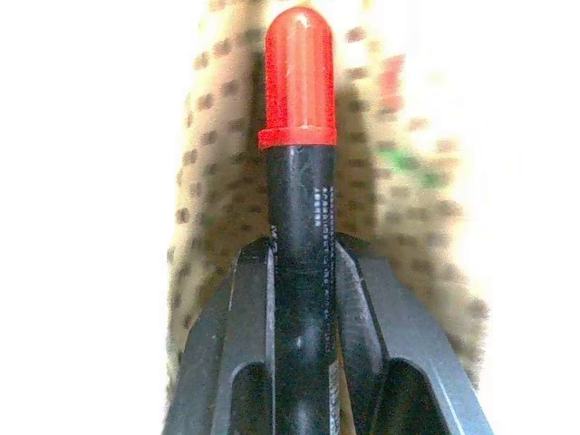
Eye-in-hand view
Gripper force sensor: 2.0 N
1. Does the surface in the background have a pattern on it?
Yes, it does.
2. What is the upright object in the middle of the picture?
A capped marker or pen
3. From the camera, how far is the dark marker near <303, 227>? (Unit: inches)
3.3
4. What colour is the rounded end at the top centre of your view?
Red
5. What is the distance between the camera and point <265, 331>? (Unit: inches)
2.4
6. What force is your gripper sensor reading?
My gripper force sensor reads 2.0 N.
